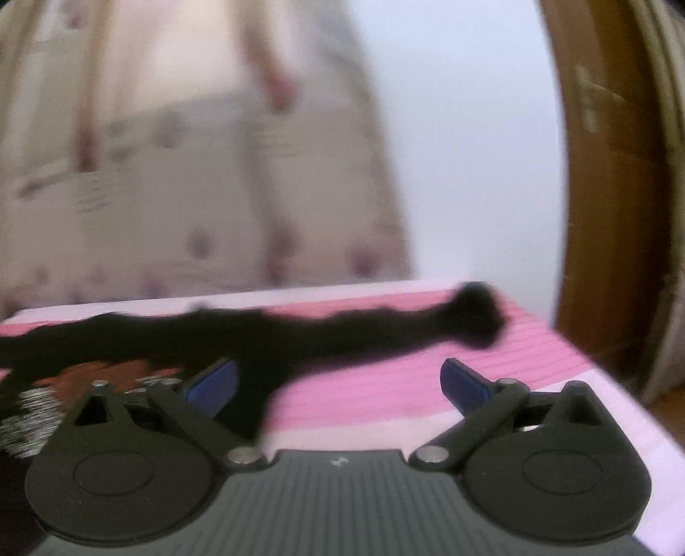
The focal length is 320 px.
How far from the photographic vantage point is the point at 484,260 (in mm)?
612

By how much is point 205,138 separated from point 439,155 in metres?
0.428

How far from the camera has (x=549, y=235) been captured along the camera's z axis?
0.607 m

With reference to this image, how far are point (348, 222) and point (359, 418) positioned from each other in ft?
1.261

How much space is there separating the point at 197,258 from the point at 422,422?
496 mm

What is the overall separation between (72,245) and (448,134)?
81.7 centimetres

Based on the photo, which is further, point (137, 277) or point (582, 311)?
point (582, 311)

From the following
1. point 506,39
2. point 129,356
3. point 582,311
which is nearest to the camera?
point 129,356

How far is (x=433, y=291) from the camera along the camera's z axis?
54.1cm

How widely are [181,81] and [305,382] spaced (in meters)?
0.559

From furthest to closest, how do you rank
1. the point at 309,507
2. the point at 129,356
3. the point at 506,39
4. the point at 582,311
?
the point at 582,311 → the point at 506,39 → the point at 129,356 → the point at 309,507

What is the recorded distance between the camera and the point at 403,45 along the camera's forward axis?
464mm

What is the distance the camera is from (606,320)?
0.704 m

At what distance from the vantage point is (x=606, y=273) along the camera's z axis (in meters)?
0.651

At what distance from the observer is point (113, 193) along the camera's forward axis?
1.624ft

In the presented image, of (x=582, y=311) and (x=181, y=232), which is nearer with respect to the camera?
(x=181, y=232)

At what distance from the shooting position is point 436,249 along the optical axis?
1.954 feet

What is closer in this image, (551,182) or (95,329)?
(95,329)

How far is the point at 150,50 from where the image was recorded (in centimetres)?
40.9

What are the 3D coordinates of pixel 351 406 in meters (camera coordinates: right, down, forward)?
(0.009, 0.102, 0.259)

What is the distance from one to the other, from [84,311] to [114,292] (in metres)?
0.086

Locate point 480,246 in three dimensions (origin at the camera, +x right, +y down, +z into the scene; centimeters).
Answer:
(28.5, -8.3, 60.2)

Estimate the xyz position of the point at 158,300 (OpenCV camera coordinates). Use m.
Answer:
(-0.370, 0.025, 0.573)
